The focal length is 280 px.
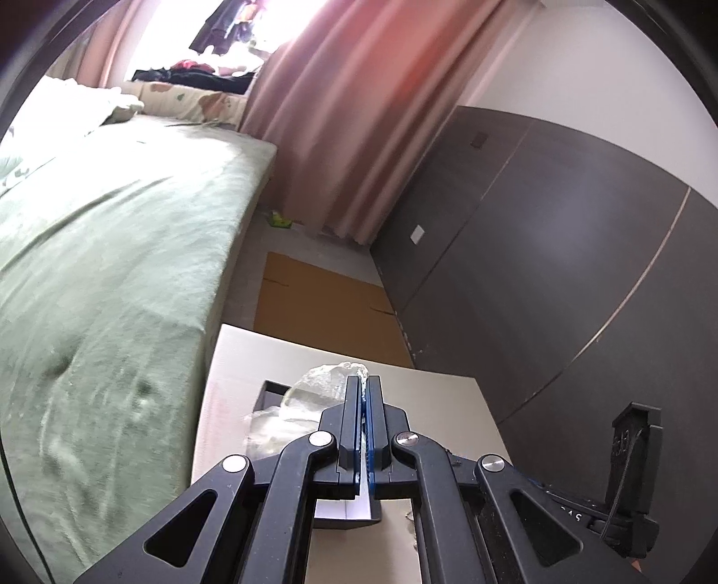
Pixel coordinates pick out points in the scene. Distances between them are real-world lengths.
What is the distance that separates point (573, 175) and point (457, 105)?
1022mm

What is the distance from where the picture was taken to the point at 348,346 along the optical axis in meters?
1.06

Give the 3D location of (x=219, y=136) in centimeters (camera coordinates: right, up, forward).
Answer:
(-66.1, 81.7, 97.1)

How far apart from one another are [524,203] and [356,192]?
97.4cm

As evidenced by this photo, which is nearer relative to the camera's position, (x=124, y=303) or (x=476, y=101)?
(x=124, y=303)

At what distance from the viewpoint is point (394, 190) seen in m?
1.53

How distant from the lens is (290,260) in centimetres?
132.4

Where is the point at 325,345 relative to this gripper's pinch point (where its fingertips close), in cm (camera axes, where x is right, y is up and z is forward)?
(-13.3, -8.8, 88.4)

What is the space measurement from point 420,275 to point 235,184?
0.91 metres

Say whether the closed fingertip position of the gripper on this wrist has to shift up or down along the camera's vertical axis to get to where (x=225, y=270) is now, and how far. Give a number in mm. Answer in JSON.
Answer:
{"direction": "up", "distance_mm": 105}

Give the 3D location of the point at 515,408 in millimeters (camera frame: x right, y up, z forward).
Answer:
(456, -286, 694)

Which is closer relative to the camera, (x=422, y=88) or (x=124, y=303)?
(x=124, y=303)

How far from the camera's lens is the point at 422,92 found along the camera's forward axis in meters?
1.13

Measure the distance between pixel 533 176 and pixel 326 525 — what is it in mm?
1124

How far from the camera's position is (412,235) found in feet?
4.71

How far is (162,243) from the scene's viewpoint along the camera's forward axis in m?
0.35

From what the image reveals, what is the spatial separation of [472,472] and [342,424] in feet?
0.15

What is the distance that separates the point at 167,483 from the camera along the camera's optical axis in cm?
15.3

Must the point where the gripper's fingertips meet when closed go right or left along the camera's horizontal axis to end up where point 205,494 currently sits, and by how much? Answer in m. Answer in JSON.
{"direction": "left", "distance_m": 0.040}

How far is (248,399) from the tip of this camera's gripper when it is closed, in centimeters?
18.1

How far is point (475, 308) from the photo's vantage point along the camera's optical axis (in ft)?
3.10

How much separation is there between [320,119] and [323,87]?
192 millimetres

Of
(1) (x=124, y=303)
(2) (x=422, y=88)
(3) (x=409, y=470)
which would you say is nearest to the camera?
(3) (x=409, y=470)

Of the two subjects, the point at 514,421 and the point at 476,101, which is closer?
the point at 514,421

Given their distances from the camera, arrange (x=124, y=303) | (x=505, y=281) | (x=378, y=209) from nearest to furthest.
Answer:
(x=124, y=303) < (x=505, y=281) < (x=378, y=209)

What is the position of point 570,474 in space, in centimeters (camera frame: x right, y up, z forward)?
(53.8, -41.9, 46.7)

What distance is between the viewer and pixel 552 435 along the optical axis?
1.836 ft
